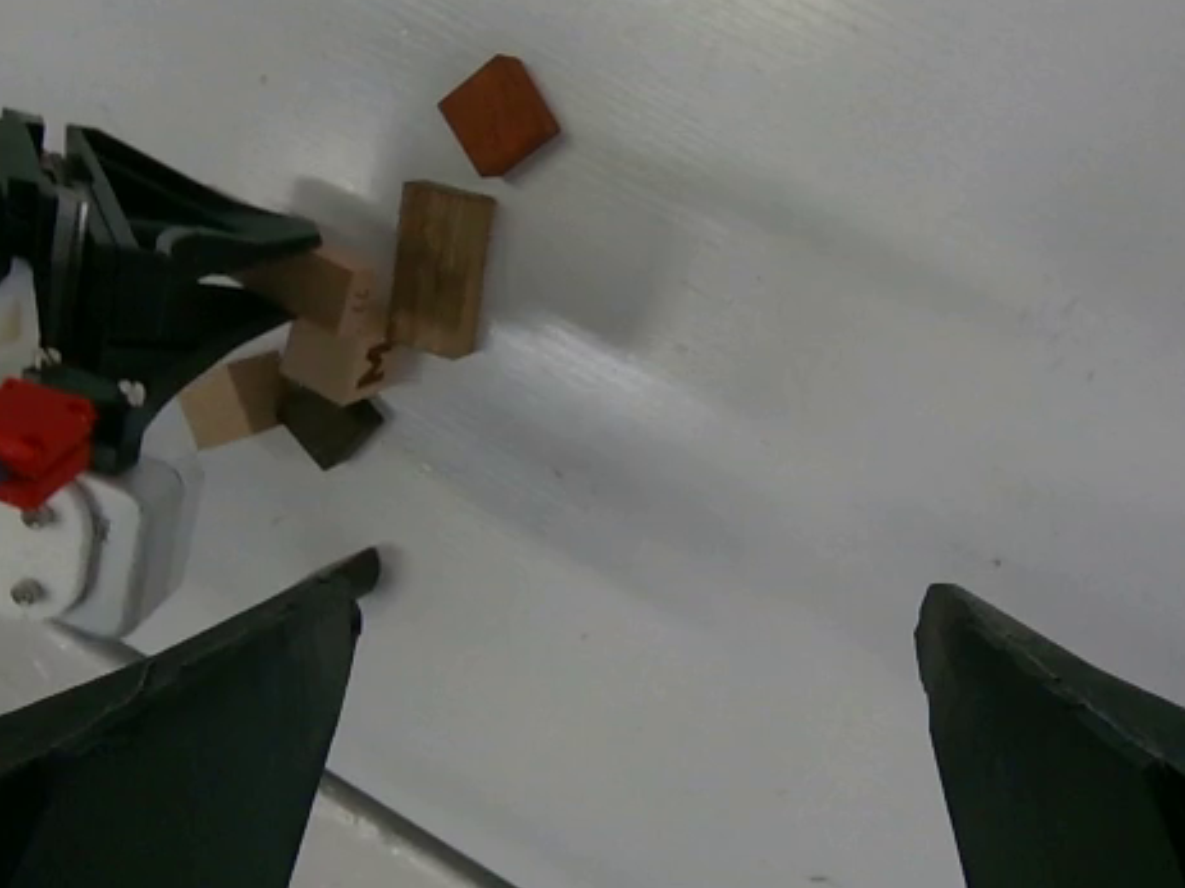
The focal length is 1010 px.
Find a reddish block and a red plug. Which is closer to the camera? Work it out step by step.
Reddish block: at (500, 116), depth: about 33.8 cm
Red plug: at (19, 436), depth: about 18.8 cm
Compare the depths: 18.8 < 33.8
Answer: red plug
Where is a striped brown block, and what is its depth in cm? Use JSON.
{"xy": [444, 267], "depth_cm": 36.1}
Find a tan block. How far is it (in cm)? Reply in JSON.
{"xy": [334, 290], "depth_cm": 34.7}
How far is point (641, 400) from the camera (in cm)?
36.9
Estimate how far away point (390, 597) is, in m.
0.431
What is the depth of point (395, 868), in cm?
47.4
